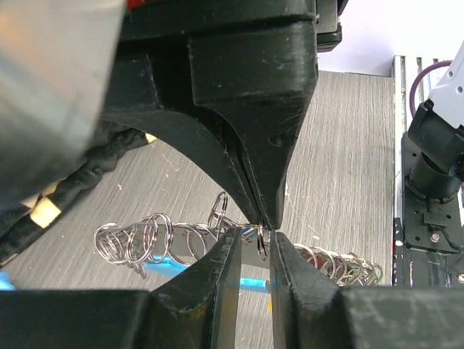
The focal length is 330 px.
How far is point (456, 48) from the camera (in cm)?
61.8
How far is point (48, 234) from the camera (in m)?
0.459
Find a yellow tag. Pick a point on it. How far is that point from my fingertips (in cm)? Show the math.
Where the fingertips would meet: at (253, 234), depth ≈ 14.9 cm
Yellow tag: at (46, 211), depth ≈ 45.4 cm
Forward = object depth - fingertip depth = 45.4 - 14.9 = 30.5 cm
Right of the fingertips ≈ -29.0 cm
Down from the fingertips ≈ 0.4 cm
Total distance = sqrt(forward^2 + right^2 + down^2) = sqrt(30.5^2 + (-29.0)^2 + 0.4^2) = 42.1 cm
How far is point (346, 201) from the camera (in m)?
0.465
